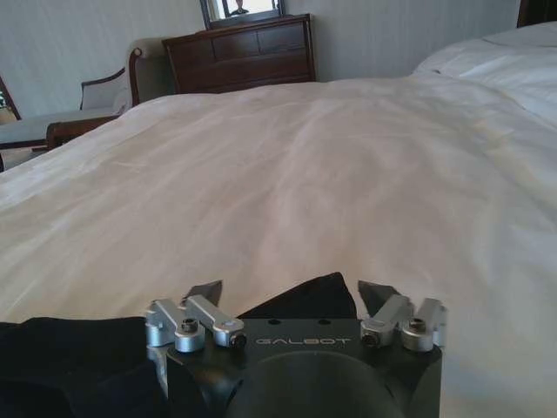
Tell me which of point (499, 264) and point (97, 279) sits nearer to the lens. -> Point (499, 264).
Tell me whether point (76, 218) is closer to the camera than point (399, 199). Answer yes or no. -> No.
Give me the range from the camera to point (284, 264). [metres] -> 0.302 m.
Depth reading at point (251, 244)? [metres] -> 0.334 m.
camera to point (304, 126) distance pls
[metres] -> 0.646 m.
